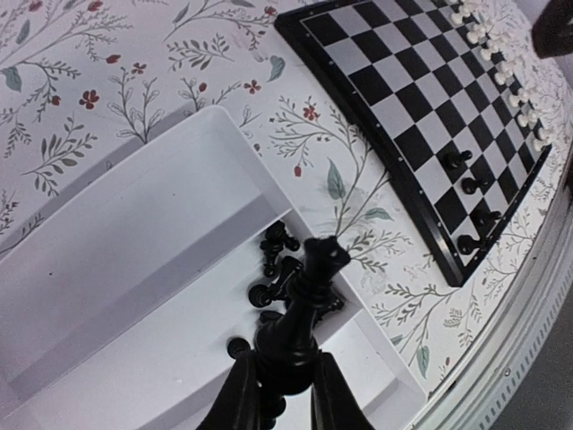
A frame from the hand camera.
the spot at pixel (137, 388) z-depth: 0.171 m
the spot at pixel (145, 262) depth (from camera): 0.186 m
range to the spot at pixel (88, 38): 0.194 m
